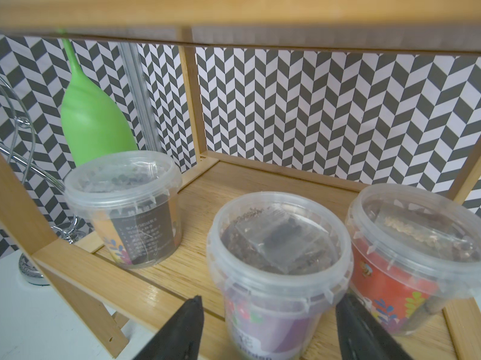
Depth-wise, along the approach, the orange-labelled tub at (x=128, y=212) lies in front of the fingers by 4.2 centimeters.
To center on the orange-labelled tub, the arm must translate left.
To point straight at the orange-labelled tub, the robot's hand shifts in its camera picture up.
